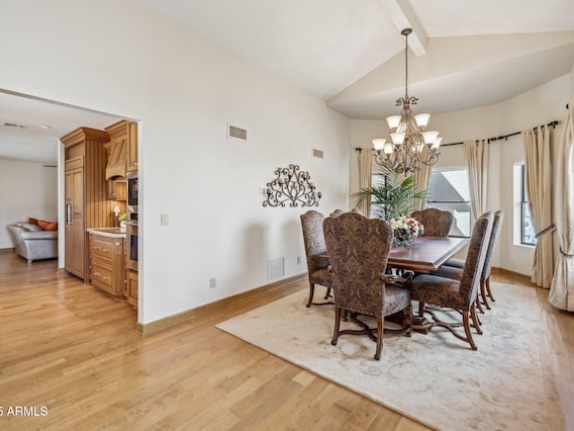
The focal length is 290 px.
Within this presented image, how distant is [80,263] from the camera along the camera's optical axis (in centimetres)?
487

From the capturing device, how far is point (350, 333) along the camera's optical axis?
2570mm

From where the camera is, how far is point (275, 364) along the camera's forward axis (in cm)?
226

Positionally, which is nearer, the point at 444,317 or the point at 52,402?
the point at 52,402

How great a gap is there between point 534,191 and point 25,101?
6.95 meters

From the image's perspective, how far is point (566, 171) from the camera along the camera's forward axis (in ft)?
10.1

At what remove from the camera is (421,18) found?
3503 mm

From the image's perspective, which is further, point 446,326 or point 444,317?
point 444,317

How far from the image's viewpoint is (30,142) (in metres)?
6.11

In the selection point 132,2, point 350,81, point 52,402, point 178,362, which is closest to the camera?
point 52,402

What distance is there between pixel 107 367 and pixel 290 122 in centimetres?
371

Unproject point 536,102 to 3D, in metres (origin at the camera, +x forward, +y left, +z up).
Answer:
(4.27, -3.83, 1.73)

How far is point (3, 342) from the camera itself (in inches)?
105

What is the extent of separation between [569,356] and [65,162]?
750cm

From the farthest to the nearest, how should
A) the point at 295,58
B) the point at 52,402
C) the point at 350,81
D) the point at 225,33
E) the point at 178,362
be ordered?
the point at 350,81
the point at 295,58
the point at 225,33
the point at 178,362
the point at 52,402

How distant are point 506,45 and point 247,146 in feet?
11.2

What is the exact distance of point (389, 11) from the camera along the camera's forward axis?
3124 mm

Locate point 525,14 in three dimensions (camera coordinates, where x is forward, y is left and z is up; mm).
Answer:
(2984, -2564, 2148)

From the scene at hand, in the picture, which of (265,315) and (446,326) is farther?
(265,315)

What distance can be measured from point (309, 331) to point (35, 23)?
3.34 m

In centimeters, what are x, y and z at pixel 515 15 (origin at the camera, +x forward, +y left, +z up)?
(304, -250, 217)

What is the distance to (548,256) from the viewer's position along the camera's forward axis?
3973 millimetres

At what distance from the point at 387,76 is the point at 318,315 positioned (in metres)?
3.63
